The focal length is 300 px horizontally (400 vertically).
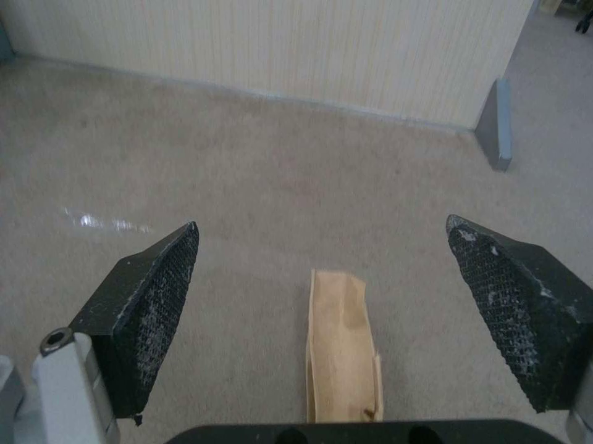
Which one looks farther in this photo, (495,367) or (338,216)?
(338,216)

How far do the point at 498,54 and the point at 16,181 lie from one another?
0.893 meters

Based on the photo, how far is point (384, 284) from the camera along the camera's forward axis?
40.3 cm

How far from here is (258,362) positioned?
0.322 m

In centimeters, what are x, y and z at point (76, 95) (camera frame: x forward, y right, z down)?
(60.0, -44.1, -19.5)

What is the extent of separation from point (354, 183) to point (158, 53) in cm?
52.6

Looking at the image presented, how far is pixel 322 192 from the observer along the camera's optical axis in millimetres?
502

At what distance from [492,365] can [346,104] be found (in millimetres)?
512

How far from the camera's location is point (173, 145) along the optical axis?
53.6 cm

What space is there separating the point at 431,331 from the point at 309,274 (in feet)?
0.524

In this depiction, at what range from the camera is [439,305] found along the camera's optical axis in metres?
0.393

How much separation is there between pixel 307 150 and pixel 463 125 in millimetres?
410

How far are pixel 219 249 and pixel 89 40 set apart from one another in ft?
1.967

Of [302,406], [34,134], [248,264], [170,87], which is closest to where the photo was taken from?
[302,406]

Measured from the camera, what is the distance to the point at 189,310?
349 mm

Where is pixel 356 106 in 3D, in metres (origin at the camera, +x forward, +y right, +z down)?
(0.720, 0.143, -0.212)

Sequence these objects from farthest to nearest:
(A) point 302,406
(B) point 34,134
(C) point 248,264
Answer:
1. (B) point 34,134
2. (C) point 248,264
3. (A) point 302,406

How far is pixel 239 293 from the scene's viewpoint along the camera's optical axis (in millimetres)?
369

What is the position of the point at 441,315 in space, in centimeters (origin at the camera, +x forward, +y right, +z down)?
(38.4, 18.4, 8.7)

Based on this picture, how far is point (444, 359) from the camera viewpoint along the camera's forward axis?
1.142 ft

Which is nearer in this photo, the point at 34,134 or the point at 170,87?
the point at 34,134

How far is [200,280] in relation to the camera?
375 millimetres
